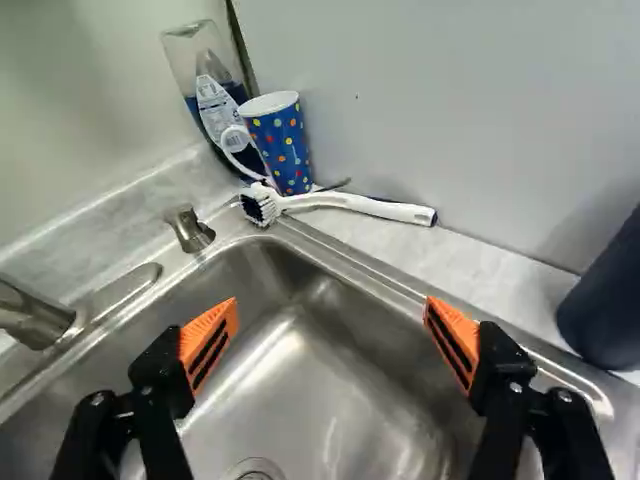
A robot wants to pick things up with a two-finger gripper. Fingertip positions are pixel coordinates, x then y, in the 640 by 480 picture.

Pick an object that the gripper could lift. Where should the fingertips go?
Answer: [[169, 239], [208, 216]]

